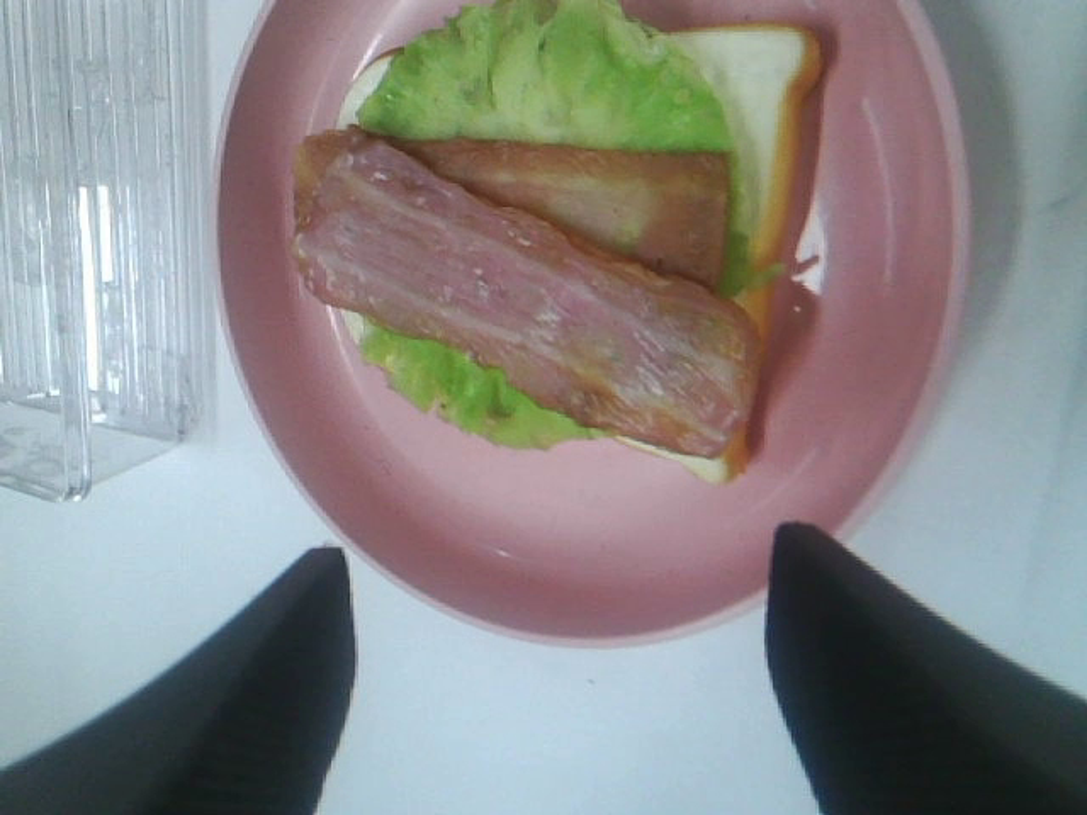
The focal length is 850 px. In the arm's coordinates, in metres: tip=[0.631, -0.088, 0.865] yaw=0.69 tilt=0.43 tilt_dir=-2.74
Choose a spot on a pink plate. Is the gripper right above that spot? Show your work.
Pink plate: at (586, 542)
Where the gripper would land: (717, 453)
Gap right in the image ≈ -0.040 m
Gap up in the image ≈ -0.041 m
Image right, in the arm's axes = (cos(yaw), sin(yaw)) = (cos(0.69), sin(0.69)) = (0.771, 0.637)
Image up, in the arm's axes = (-sin(yaw), cos(yaw)) = (-0.637, 0.771)
Move = gap right × image right + gap up × image up = -0.040 × (0.771, 0.637) + (-0.041) × (-0.637, 0.771) = (-0.005, -0.057) m
Goal = tip + move = (0.631, -0.088) + (-0.005, -0.057) = (0.626, -0.145) m
Length of the move = √((-0.005)² + (-0.057)²) = 0.057 m
Lined up (within 0.02 m)? 0.057 ≥ 0.02, so no
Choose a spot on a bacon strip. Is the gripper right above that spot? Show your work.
Bacon strip: at (629, 348)
Where the gripper would land: (717, 453)
Gap right in the image ≈ -0.021 m
Gap up in the image ≈ 0.024 m
Image right, in the arm's axes = (cos(yaw), sin(yaw)) = (cos(0.69), sin(0.69)) = (0.771, 0.637)
Image up, in the arm's axes = (-sin(yaw), cos(yaw)) = (-0.637, 0.771)
Move = gap right × image right + gap up × image up = -0.021 × (0.771, 0.637) + 0.024 × (-0.637, 0.771) = (-0.031, 0.005) m
Goal = tip + move = (0.631, -0.088) + (-0.031, 0.005) = (0.600, -0.083) m
Length of the move = √((-0.031)² + 0.005²) = 0.031 m
Lined up (within 0.02 m)? 0.031 ≥ 0.02, so no
